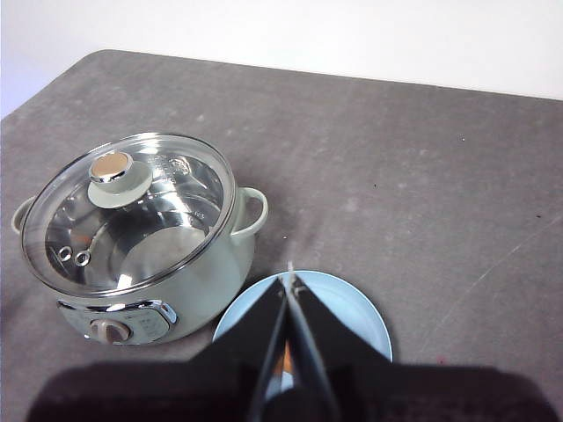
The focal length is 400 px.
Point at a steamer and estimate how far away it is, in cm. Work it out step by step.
Location: (177, 291)
Edges: (57, 306), (231, 171)
Size in pixels = √((231 − 57)² + (306 − 171)²) = 220 px
Real size ≈ 22.8 cm
Depth = focal length × real size ÷ size in pixels = 400 × 22.8 ÷ 220 = 41.5 cm
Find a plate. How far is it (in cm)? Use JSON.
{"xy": [352, 308], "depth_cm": 47.8}
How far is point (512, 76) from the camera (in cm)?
70.9
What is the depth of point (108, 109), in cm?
83.2
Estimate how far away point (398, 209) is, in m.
0.579
